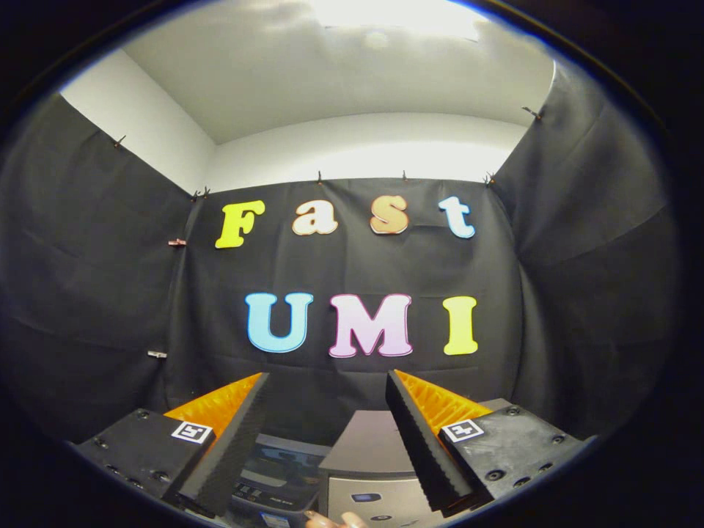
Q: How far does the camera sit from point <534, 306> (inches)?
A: 33.5 in
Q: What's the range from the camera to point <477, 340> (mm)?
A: 930 mm
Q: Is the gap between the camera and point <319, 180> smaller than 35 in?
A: no
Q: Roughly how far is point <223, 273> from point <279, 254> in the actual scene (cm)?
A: 33.2 cm
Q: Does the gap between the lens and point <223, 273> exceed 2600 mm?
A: no
